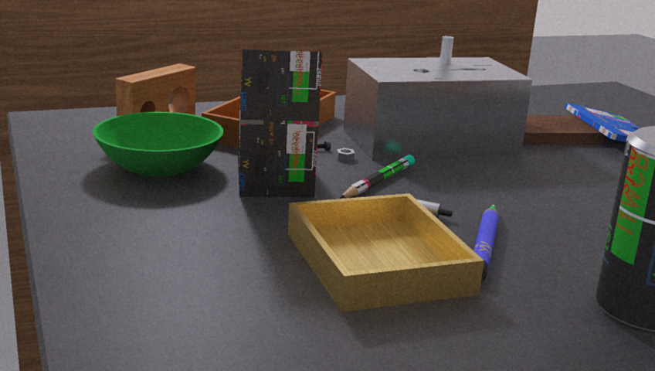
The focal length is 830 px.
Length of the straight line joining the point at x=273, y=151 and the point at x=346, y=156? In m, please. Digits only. 0.12
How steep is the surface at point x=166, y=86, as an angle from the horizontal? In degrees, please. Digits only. 90
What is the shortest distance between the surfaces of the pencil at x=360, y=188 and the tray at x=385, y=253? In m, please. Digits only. 0.05
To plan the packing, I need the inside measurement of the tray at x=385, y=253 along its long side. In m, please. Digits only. 0.11
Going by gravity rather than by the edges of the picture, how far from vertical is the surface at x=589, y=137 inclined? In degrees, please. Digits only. 0
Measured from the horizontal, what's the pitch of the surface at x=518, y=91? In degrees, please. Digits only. 90
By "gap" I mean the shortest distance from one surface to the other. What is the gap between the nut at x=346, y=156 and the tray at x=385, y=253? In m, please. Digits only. 0.15
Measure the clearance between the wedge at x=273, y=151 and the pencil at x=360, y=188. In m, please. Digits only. 0.02
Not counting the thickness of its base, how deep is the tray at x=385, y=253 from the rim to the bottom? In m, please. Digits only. 0.02
